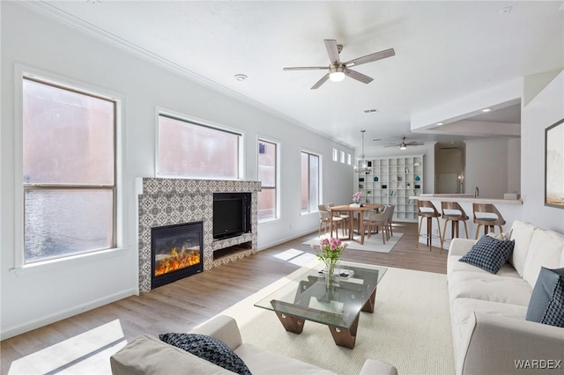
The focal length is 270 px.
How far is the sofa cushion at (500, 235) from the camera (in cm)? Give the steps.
Edge pixels: (485, 235), (512, 231)
True size: about 31.2 cm
Size in pixels = sqrt((512 - 485)^2 + (235 - 231)^2) = 27 px
Distance from the camera = focal length * true size / size in pixels = 270 * 31.2 / 27 = 312.0 cm
